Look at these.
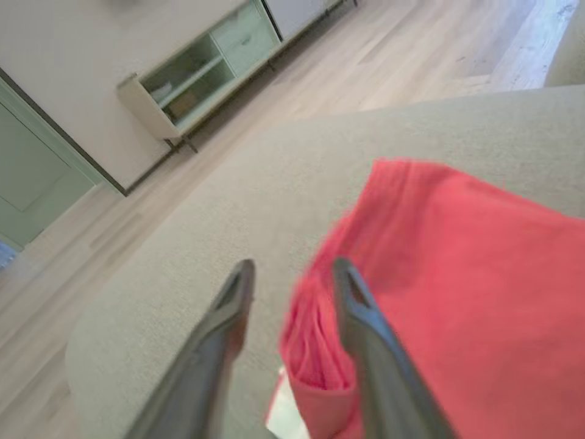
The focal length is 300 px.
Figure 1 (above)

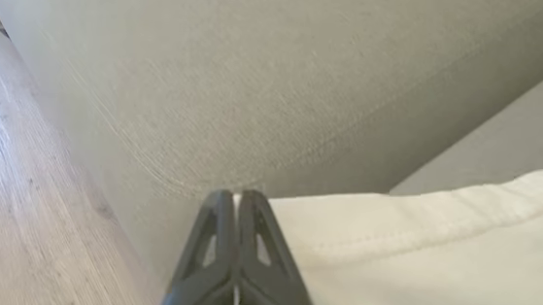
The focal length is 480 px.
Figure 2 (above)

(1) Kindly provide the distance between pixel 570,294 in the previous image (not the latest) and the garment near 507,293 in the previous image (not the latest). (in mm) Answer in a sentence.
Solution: Measured in 3D, the distance from pixel 570,294 in the previous image (not the latest) to the garment near 507,293 in the previous image (not the latest) is 18 mm.
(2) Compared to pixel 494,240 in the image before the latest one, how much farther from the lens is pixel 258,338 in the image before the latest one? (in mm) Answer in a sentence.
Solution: Pixel 258,338 in the image before the latest one is more remote from the camera than pixel 494,240 in the image before the latest one by 81 mm.
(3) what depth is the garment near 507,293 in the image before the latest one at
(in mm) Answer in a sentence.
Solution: The estimated depth of the garment near 507,293 in the image before the latest one from the camera is 106 mm.
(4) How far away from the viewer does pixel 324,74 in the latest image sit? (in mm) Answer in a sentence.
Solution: Looking through the camera, pixel 324,74 in the latest image is about 447 mm away.
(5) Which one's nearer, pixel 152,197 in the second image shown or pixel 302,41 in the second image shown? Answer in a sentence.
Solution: Measured from the camera, the closer of pixel 152,197 in the second image shown and pixel 302,41 in the second image shown is pixel 152,197 in the second image shown.
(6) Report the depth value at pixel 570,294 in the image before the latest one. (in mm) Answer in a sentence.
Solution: From where the picture was taken, pixel 570,294 in the image before the latest one is about 91 mm away.
